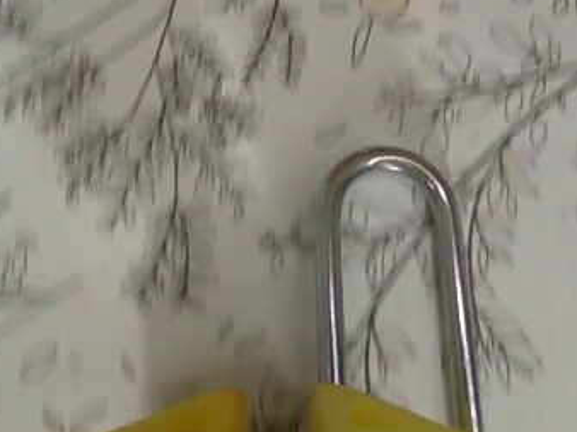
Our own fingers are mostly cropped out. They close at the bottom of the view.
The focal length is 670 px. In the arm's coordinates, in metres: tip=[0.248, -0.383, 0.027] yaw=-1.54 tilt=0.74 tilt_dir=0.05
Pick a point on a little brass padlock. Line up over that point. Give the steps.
Little brass padlock: at (333, 280)
Where the gripper would land: (280, 417)
Offset right in the image ~ 0.009 m
Offset up in the image ~ 0.021 m
Image right, in the arm's axes = (cos(yaw), sin(yaw)) = (cos(-1.54), sin(-1.54)) = (0.031, -1.000)
Image up, in the arm's axes = (-sin(yaw), cos(yaw)) = (1.000, 0.031)
Move = offset right * image right + offset up * image up = 0.009 * (0.031, -1.000) + 0.021 * (1.000, 0.031) = (0.021, -0.008) m
New position = tip + move = (0.248, -0.383) + (0.021, -0.008) = (0.269, -0.391) m
Distance to move = sqrt(0.021**2 + (-0.008)**2) = 0.022 m
Already lined up (within 0.02 m)? 0.022 >= 0.02, so no
